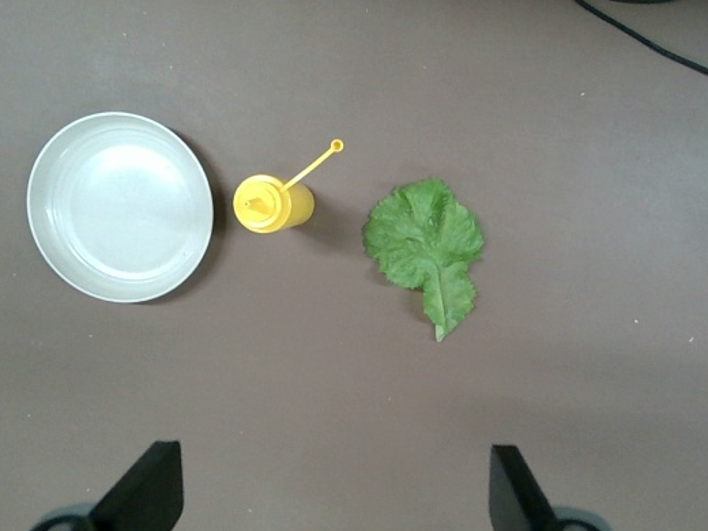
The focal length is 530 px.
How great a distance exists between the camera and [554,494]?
585mm

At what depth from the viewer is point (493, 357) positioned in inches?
22.56

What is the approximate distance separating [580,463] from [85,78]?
68.7 cm

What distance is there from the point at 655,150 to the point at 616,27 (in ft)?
0.433

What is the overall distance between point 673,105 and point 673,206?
0.104 m

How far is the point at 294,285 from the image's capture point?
580 mm

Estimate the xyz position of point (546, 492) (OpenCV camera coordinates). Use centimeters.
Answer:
(21.8, 25.7, 58.5)

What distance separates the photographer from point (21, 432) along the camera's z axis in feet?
2.046

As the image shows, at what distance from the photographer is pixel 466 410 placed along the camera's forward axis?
58.2cm

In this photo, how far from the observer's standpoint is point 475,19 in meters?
0.534

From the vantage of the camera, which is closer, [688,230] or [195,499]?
[688,230]

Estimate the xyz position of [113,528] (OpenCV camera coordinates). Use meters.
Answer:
(-0.052, 0.057, 0.115)

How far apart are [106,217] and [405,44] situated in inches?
14.49

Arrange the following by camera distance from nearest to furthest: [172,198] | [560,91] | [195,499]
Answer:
[560,91] → [172,198] → [195,499]

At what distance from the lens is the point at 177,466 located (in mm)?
151

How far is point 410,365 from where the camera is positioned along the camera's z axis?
0.581 meters

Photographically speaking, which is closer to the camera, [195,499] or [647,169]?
[647,169]

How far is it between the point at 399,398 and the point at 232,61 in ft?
1.328

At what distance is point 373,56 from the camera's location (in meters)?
0.545

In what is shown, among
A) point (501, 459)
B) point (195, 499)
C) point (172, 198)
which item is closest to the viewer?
point (501, 459)

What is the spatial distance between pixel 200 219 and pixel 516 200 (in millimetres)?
336

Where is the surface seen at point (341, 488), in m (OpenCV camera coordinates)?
(-0.015, 0.255, 0.603)

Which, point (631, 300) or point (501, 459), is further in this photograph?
point (631, 300)
